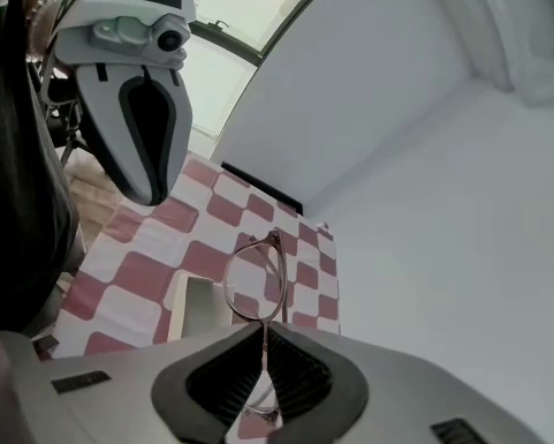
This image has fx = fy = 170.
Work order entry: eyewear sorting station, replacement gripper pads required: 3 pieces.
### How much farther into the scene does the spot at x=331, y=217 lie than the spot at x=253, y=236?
~107.4 cm

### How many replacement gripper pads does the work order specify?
The work order specifies 3 pieces.

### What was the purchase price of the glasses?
The price of the glasses cannot be determined from the photo.

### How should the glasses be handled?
Gently, without bending the frame or touching the lenses.

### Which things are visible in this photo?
The photo shows a pair of glasses, a pale open container, a checked cloth, robotic grippers, a window and pale walls.

